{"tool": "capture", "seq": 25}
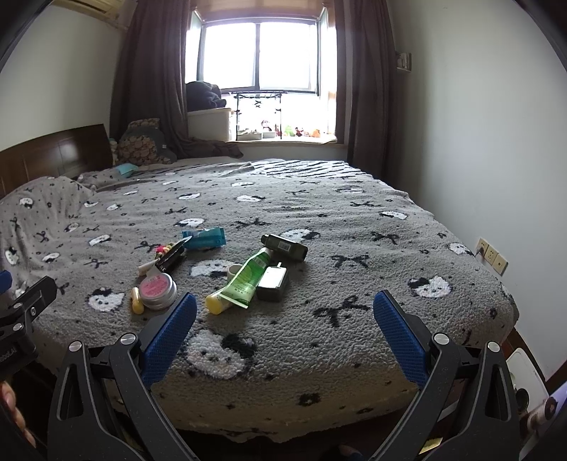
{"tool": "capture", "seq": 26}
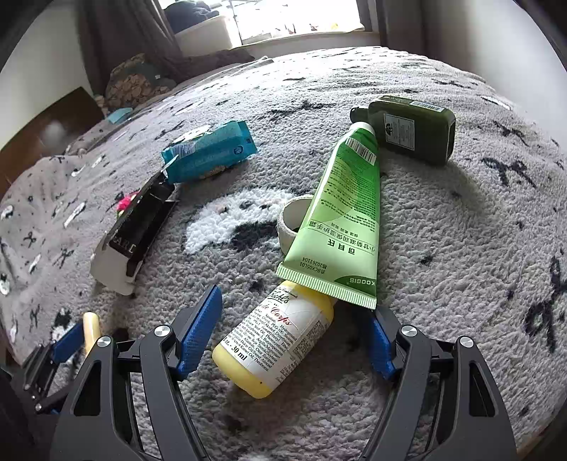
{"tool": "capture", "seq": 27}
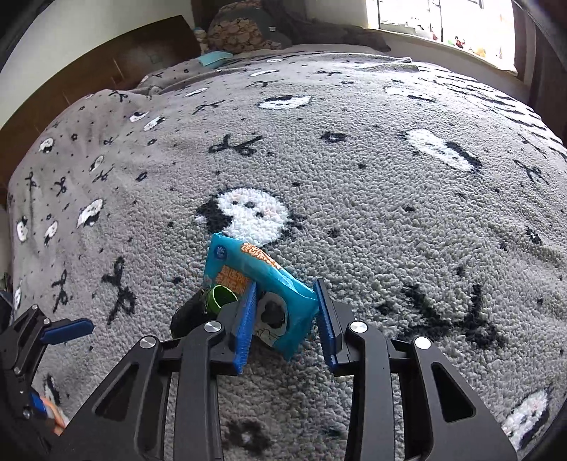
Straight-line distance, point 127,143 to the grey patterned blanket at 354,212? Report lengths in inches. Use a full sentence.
Measured point to point, point 127,143 and the grey patterned blanket at 354,212 are 22.3in apart.

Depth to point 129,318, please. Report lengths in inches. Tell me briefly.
From the viewpoint of this photo, point 129,318 is 5.7in away.

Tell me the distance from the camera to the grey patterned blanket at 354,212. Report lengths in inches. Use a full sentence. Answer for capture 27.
The z-distance from the camera to the grey patterned blanket at 354,212 is 6.4in.

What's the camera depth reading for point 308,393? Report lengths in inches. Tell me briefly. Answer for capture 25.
Judging by eye, point 308,393 is 8.6in from the camera.

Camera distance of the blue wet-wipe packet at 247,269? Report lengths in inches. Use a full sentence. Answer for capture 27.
From the lens, the blue wet-wipe packet at 247,269 is about 4.3in away.

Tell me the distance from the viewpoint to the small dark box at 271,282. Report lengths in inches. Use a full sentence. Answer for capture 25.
Relative to the camera, the small dark box at 271,282 sits at a depth of 13.3in.

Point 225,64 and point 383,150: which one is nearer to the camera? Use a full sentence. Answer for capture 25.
In the comparison between point 225,64 and point 383,150, the closer to the camera is point 383,150.

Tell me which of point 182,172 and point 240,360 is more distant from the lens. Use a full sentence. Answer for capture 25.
As for point 182,172 and point 240,360, the farther away is point 182,172.

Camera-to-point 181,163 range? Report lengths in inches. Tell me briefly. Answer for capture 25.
The estimated depth of point 181,163 from the camera is 60.2in.

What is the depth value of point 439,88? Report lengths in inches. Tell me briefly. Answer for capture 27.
The z-distance from the camera to point 439,88 is 12.3in.

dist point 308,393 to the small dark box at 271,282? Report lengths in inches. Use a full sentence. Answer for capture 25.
The real-world distance between point 308,393 and the small dark box at 271,282 is approximately 7.0in.

